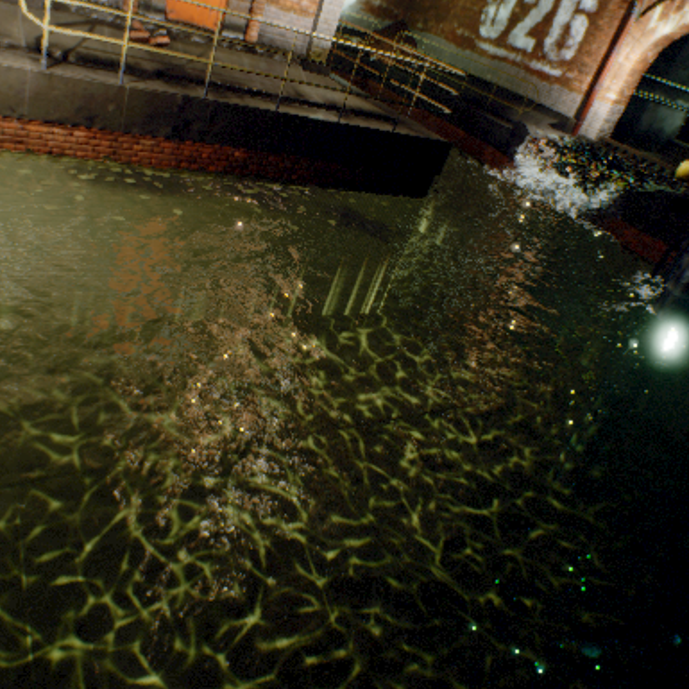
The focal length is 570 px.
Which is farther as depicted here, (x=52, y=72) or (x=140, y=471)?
(x=140, y=471)

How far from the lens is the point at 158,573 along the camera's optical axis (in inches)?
321

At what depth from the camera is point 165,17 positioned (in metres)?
9.16

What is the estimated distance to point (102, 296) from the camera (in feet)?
31.7

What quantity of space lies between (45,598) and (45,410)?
9.42 ft

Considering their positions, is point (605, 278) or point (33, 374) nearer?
point (33, 374)

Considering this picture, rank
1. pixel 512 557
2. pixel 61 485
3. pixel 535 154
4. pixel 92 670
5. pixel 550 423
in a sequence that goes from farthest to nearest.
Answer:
pixel 535 154 > pixel 550 423 > pixel 512 557 > pixel 61 485 > pixel 92 670

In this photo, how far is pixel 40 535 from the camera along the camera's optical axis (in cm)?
781

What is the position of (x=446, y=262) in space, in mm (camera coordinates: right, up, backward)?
(3195, 2673, -17902)

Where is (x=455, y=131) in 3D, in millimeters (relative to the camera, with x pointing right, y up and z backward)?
(3492, 6742, -17327)

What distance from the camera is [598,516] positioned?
11.8 meters

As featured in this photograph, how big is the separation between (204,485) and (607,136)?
48.3 ft

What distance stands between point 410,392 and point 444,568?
155 inches

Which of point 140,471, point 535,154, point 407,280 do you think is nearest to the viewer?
point 140,471

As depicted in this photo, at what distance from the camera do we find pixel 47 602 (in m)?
7.24

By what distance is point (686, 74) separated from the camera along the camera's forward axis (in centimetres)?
1730

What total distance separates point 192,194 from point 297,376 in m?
4.25

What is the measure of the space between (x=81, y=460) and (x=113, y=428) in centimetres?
74

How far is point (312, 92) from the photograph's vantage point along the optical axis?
1052 cm

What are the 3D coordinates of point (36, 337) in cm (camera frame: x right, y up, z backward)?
(-506, 16, -932)

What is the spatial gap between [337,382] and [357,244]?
2.88 m

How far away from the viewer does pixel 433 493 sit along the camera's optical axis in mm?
11069
